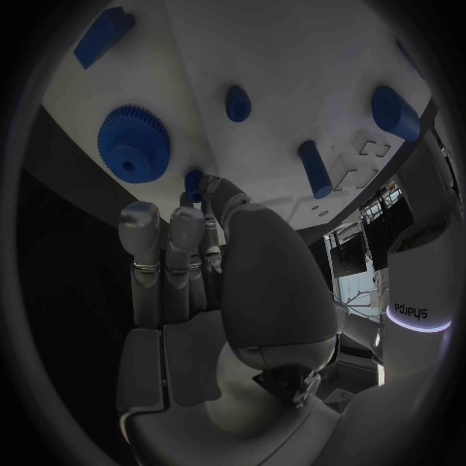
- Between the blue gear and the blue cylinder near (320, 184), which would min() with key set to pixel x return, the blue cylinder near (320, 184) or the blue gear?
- the blue gear
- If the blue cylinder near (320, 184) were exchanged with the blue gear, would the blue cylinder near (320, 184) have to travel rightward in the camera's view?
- no
